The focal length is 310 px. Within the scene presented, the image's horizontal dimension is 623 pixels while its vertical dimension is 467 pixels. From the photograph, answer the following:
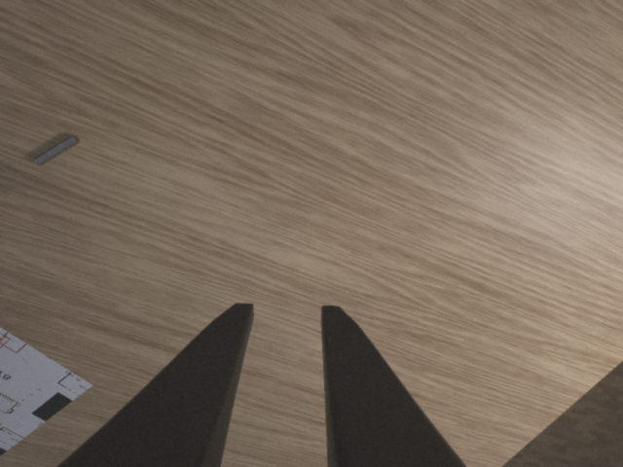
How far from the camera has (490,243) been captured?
24.2 centimetres

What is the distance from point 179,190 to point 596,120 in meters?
0.284

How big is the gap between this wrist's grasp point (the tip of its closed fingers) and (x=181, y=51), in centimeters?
16.6

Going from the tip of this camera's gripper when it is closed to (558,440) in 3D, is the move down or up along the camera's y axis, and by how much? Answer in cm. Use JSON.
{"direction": "down", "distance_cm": 111.1}

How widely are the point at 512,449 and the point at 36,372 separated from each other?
501mm

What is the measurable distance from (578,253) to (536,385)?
148 mm

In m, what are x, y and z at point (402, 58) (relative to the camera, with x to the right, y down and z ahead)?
(0.055, -0.106, 0.189)

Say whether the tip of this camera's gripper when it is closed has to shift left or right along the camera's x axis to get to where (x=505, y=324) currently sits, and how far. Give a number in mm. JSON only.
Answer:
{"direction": "right", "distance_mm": 182}

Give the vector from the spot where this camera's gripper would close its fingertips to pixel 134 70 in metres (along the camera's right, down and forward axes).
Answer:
(-0.097, -0.134, 0.055)

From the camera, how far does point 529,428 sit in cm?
33.5

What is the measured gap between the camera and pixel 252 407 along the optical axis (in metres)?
0.317

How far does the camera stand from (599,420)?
1662mm

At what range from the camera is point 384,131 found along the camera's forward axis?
0.206 meters

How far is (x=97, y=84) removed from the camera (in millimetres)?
193

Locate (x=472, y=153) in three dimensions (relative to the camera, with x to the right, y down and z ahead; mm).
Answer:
(110, -55, 213)

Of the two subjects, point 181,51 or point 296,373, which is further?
point 296,373

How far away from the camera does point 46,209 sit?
22.7 cm

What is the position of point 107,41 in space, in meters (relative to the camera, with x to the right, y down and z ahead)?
(-0.120, -0.113, 0.184)

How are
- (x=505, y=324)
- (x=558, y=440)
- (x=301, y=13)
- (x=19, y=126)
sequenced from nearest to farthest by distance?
(x=301, y=13)
(x=19, y=126)
(x=505, y=324)
(x=558, y=440)

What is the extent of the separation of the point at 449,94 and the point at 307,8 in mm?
100

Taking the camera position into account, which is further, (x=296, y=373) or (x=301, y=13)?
(x=296, y=373)

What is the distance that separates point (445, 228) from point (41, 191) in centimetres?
29.4

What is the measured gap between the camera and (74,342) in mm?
280

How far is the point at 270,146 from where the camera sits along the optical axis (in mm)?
210

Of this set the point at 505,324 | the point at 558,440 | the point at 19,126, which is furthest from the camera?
the point at 558,440

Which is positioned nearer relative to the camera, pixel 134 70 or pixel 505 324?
pixel 134 70

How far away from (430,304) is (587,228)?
0.422 feet
